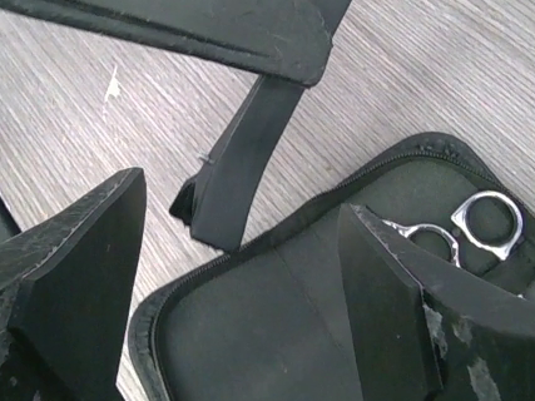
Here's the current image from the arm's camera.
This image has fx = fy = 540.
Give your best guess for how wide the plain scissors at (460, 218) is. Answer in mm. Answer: 28
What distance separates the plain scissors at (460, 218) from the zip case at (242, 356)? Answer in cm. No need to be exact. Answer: 12
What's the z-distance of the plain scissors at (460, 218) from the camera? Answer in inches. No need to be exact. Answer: 10
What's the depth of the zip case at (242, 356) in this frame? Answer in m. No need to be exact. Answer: 0.26
